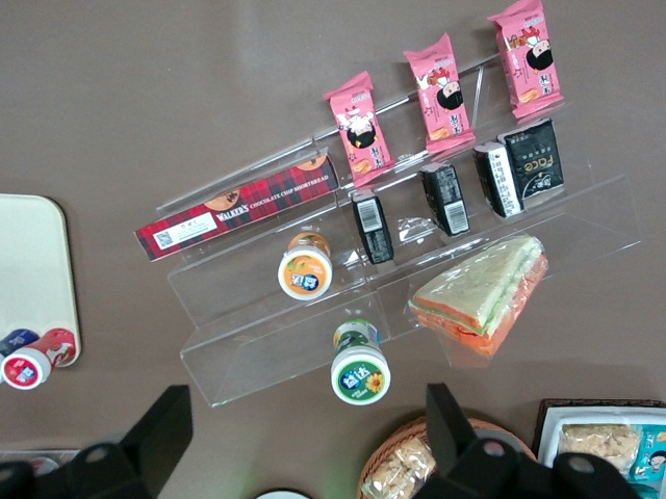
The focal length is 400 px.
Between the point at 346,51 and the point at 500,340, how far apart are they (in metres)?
0.394

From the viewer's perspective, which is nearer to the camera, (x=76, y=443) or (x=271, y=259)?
(x=271, y=259)

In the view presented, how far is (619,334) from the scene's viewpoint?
2.018ft

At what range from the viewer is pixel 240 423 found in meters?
0.658

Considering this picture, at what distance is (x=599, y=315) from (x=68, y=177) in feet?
2.634

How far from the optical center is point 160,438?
11.8cm

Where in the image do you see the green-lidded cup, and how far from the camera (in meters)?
[361,372], 0.369 meters

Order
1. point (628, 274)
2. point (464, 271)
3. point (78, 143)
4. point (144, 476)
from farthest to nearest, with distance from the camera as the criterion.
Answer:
point (628, 274)
point (78, 143)
point (464, 271)
point (144, 476)

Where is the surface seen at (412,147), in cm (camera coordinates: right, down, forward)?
(10.1, -13.9, 53.8)

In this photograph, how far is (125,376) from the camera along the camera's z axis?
24.99 inches

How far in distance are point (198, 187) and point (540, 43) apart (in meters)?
0.459

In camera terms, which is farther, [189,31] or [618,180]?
[618,180]

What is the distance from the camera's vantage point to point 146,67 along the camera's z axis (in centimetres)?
51.6

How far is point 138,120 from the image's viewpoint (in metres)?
0.533

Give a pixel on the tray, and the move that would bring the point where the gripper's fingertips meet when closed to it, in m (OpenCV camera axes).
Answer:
(33, 261), offset (-0.435, -0.037, 0.426)

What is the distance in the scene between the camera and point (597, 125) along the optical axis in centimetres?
53.4

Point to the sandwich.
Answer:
(484, 296)

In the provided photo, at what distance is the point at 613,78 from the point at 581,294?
303 mm

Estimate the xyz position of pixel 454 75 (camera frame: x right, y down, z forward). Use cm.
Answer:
(13.3, -20.0, 45.5)

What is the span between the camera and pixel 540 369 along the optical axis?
63.1cm
